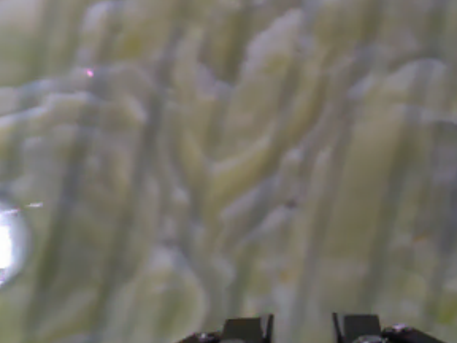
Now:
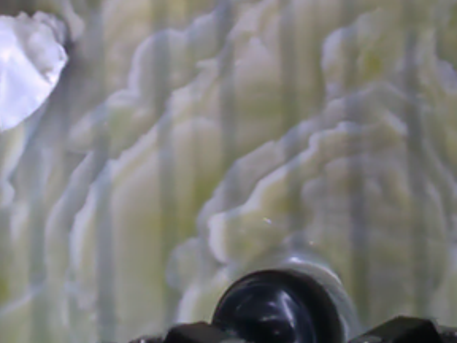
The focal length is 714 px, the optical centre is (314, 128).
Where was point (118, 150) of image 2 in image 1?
out of view
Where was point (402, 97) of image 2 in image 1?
[150, 86]
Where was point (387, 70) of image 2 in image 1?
[144, 56]
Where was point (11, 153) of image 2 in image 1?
out of view
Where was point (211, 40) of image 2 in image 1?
out of view
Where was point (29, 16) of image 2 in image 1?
out of view
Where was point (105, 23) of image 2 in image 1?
out of view
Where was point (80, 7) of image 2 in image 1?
out of view
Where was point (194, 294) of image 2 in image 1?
out of view
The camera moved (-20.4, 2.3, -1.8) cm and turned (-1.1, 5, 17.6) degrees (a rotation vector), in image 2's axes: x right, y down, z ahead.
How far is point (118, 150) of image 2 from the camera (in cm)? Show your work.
Match in image 1: out of view, so can't triangulate
Estimated depth ≈ 44.6 cm
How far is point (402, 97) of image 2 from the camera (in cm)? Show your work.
Match in image 1: (150, 86)
Lens distortion: small
Corrected for the turn = (150, 86) rotated by (1.1, -5, -17.6) degrees = (76, 134)
Parallax in x = 76 − 402 = -326 px
Pixels from centre = 76 − 314 = -238 px
Depth = (focal length × move right − pixels from centre × move ahead) ÷ parallax = (714 × (-20.4) − (-238) × (-1.8)) ÷ (-326) = (-14565.6 − 428.4) ÷ (-326) = -14994 ÷ (-326) = 46.0 cm
